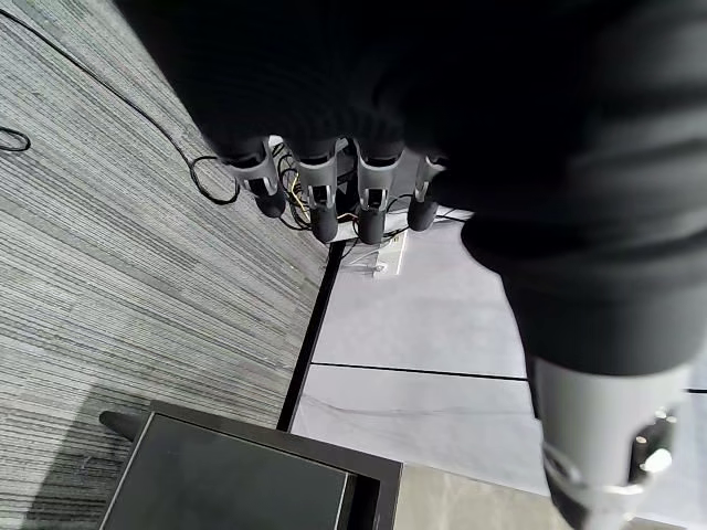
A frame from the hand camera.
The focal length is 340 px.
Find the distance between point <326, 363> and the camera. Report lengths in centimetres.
About 88.9cm.
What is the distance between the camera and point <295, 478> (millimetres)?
The depth is 310mm.
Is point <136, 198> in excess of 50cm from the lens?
Yes
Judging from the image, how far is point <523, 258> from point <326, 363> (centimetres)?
My estimate is 85.7cm.
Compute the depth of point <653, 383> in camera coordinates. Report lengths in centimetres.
It's roughly 7.4cm from the lens.
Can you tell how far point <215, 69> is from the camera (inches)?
Roughly 2.6in from the viewpoint.
